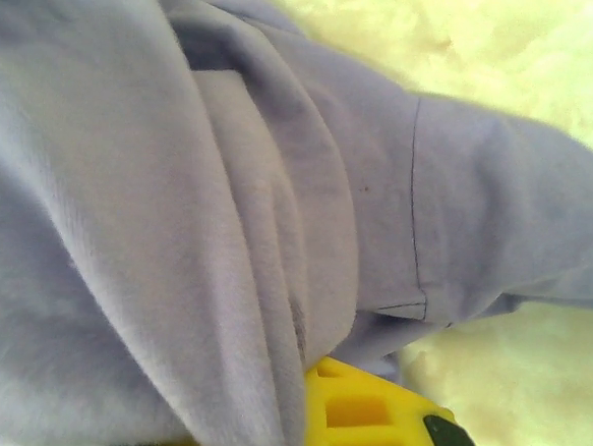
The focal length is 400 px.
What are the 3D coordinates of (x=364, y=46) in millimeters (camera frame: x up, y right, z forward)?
(109, 42, 247)

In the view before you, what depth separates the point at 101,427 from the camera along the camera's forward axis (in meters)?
0.063

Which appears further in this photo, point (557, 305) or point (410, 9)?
point (410, 9)

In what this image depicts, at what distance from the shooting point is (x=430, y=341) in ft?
0.671

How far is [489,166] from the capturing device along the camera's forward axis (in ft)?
0.616

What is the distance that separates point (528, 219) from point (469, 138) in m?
0.047

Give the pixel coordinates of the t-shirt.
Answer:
(166, 198)

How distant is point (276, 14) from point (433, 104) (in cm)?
11.0

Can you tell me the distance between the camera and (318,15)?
0.255 meters

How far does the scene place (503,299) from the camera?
0.196 metres

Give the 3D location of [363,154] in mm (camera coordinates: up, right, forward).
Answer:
(34, 33, 197)

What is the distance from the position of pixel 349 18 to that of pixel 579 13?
0.134m

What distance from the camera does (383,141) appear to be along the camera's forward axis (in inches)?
7.87

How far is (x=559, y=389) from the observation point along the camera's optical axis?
7.63 inches

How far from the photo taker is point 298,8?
0.258 m

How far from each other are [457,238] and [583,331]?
84 millimetres

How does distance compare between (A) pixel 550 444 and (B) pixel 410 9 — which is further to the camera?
(B) pixel 410 9

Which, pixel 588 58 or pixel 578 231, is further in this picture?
pixel 588 58
